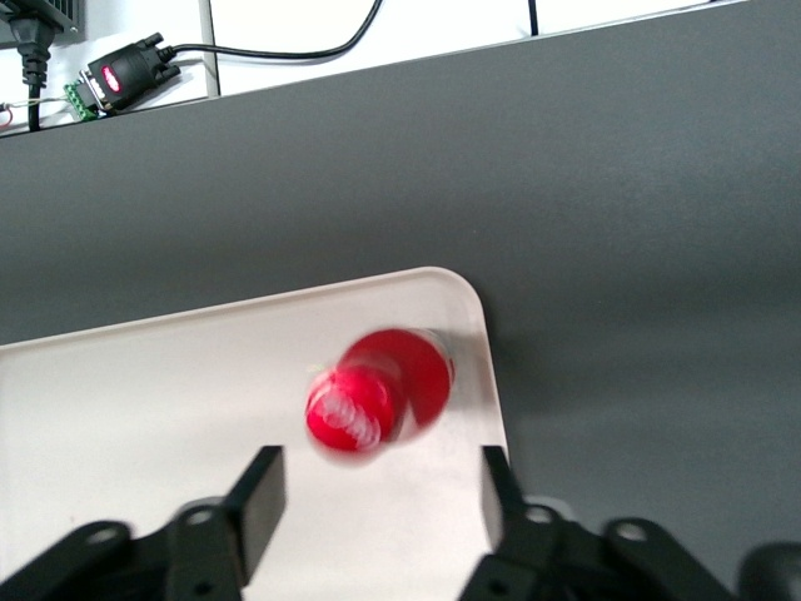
The coke bottle near (379, 396) — how much sideways and how much up or down to line up in mm? Number only. Positive means left and up.
-2, +28
